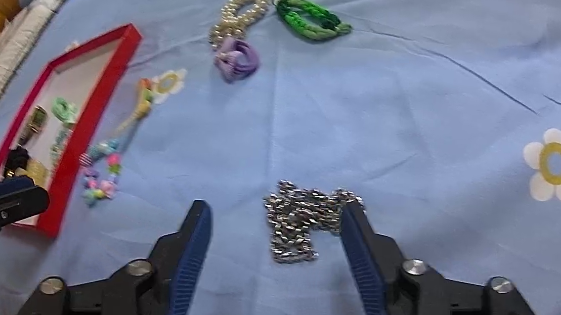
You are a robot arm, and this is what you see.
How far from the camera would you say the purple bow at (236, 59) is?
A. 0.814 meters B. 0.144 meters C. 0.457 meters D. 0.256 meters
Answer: D
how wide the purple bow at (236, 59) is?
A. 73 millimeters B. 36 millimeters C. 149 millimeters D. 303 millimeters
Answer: B
